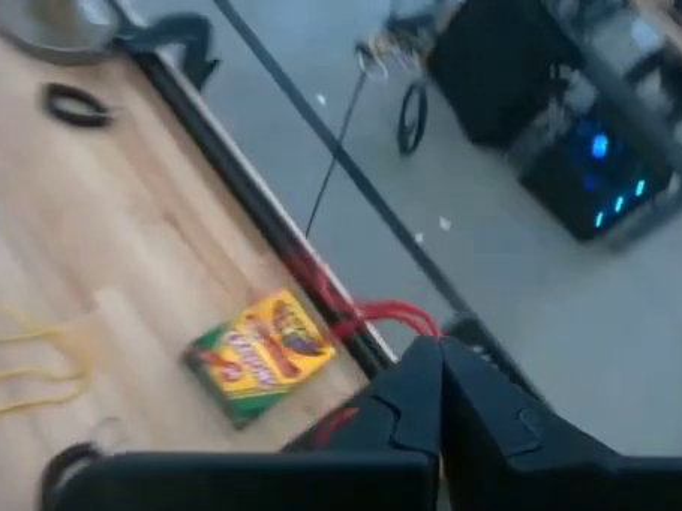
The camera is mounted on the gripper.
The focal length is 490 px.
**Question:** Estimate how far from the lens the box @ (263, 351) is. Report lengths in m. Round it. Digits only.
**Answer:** 0.38

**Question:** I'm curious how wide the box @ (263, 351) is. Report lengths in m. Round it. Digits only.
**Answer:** 0.10

